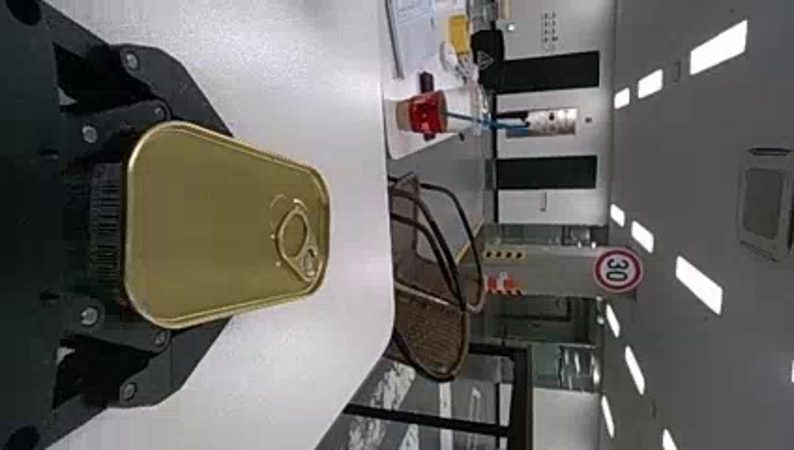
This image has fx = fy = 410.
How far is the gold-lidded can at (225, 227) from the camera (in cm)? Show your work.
True span ≈ 5.7 cm
Endpoints: (224, 317), (228, 137)
Span in pixels = sqrt((228 - 224)^2 + (317 - 137)^2) = 180 px
Depth = focal length * true span / span in pixels = 410 * 5.7 / 180 = 13.0 cm
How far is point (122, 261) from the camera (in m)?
0.10
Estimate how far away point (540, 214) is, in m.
9.38
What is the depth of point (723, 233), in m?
3.81
